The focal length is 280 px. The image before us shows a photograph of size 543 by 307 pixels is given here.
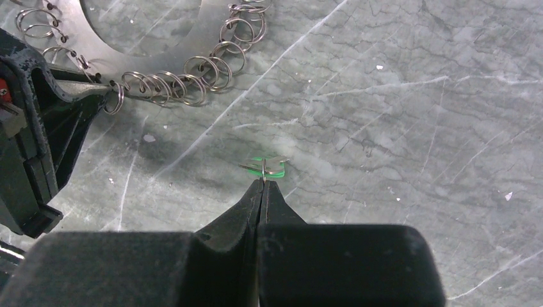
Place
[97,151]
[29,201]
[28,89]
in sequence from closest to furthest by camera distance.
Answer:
[28,89]
[29,201]
[97,151]

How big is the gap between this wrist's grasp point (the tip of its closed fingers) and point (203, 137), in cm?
7.7

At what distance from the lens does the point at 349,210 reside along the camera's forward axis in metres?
0.21

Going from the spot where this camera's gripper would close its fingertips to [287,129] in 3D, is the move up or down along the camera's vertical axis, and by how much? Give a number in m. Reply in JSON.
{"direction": "up", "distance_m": 0.035}

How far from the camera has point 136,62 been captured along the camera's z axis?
196 millimetres

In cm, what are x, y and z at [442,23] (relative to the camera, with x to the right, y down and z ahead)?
(11.0, -8.6, 18.3)

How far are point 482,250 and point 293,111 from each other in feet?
0.58

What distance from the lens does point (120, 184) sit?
0.695 feet

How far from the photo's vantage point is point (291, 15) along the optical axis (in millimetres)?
186

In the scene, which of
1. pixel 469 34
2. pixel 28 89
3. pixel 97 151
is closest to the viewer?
pixel 28 89

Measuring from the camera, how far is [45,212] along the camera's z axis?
134mm

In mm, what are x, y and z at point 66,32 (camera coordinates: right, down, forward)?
(-148, -84, 194)

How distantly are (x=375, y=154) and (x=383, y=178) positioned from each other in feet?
0.06

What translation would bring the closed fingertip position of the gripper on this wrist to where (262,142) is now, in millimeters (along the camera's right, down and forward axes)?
(-4, -25, 52)

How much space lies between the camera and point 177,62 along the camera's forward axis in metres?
0.19

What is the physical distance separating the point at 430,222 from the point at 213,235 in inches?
7.43

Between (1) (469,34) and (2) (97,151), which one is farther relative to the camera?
(2) (97,151)

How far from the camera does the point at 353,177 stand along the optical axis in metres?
0.20

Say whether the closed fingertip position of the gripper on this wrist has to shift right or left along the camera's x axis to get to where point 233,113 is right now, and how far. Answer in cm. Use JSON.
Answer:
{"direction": "left", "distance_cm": 2.5}

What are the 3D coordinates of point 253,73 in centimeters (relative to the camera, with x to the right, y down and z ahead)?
(-1.6, -5.5, 19.3)

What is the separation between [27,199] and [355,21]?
0.20 metres

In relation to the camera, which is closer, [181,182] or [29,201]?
[29,201]

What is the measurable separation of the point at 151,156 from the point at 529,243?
290mm

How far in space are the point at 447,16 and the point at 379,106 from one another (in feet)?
0.24

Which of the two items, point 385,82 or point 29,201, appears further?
point 385,82

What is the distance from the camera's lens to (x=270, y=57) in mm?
191

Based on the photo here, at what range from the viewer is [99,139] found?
207 mm
